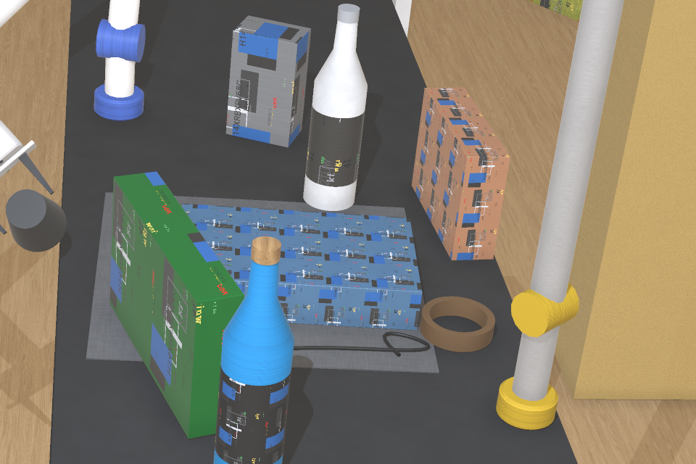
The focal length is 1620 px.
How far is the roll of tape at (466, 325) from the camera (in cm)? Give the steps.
Actual size ~ 9.3 cm
Opposite edges: (421, 318), (493, 330)
Size in the image = sqrt((493 - 421)**2 + (330 - 318)**2) = 73 px
Distance = focal length * actual size / size in the image = 1620 * 9.3 / 73 = 206.4 cm
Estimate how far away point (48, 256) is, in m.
3.79
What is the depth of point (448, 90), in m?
2.37
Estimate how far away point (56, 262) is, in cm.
376.8
